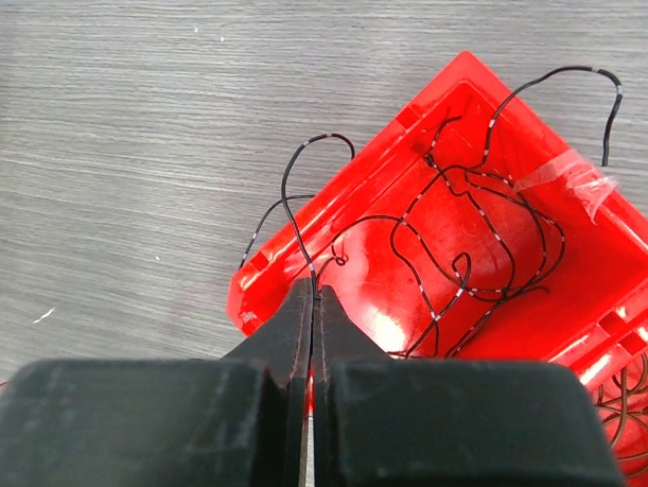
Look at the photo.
From where this photo was taken, how far away is point (28, 131)?
=> Somewhere near 31.0 centimetres.
Looking at this photo, what's the depth of point (436, 202)?
=> Around 24.1 centimetres.
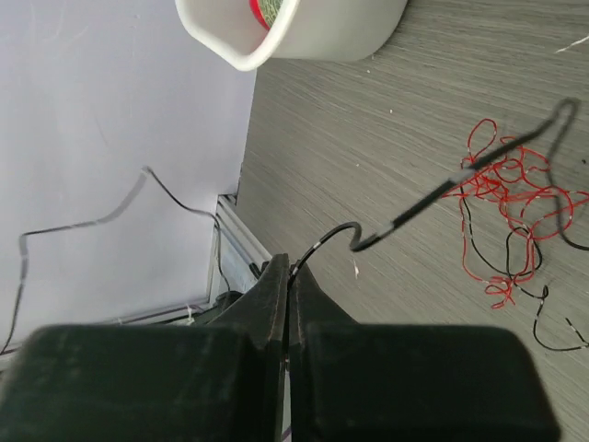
From where this photo was taken, how far away is point (117, 170)?
=> Somewhere near 61.2 centimetres.
Looking at this photo, what's the depth of point (86, 17)?
=> Around 48.2 centimetres.
